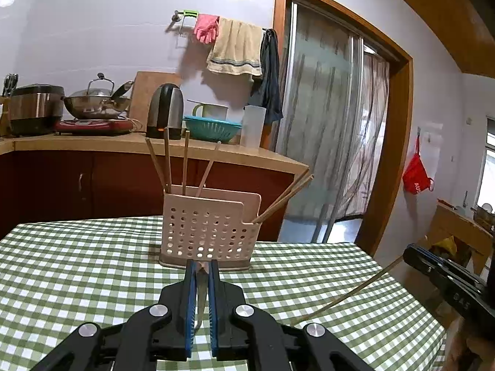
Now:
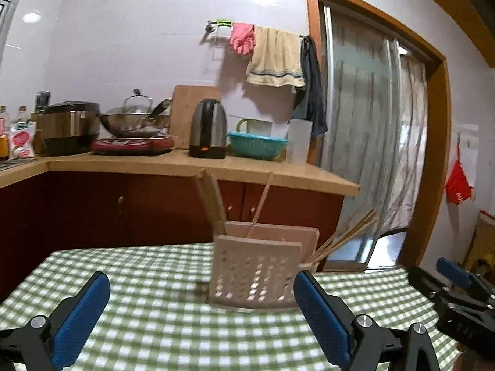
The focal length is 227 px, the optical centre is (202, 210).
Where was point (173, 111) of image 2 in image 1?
[133, 95]
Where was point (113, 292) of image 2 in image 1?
[73, 254]
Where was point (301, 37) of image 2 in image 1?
[264, 30]
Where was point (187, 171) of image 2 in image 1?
[143, 149]
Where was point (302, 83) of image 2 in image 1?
[260, 72]
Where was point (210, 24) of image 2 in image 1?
[177, 14]
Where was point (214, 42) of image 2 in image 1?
[179, 31]
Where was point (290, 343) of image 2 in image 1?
hidden
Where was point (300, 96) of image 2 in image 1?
[257, 85]
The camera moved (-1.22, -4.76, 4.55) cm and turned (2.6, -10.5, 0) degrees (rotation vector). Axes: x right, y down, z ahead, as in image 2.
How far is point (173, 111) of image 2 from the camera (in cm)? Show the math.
Same point in image 1: (133, 95)
Lens distortion: too large to triangulate
Estimated depth: about 111.8 cm
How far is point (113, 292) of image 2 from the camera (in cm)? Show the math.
Same point in image 1: (73, 254)
Lens distortion: too large to triangulate
Estimated depth: about 39.0 cm
